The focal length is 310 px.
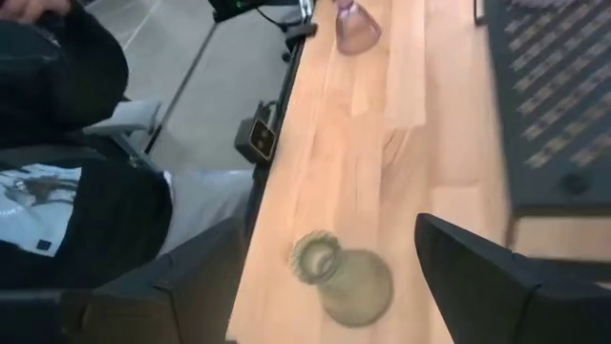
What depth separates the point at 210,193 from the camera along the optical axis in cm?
73.5

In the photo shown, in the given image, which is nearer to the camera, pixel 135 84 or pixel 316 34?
pixel 316 34

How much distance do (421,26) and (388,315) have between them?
0.379 metres

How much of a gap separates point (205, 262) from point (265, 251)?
0.938ft

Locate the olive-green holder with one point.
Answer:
[345, 277]

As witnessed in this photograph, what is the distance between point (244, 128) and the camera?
0.396 metres

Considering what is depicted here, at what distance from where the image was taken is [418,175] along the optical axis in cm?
31.5

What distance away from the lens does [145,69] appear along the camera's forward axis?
3.006 m

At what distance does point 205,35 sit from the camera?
2771 mm

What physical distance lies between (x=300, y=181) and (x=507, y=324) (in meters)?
0.318

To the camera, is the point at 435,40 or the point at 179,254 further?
the point at 435,40

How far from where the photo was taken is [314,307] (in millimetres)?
292

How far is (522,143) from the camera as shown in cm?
14.9

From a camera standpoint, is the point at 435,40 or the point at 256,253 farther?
the point at 435,40

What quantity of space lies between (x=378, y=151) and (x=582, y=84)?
0.209m

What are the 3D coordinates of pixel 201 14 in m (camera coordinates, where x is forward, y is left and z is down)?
(3.095, 1.022, -1.608)

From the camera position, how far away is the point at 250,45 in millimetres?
2327

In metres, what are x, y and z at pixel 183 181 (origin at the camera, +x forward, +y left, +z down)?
(0.763, 0.295, 0.017)
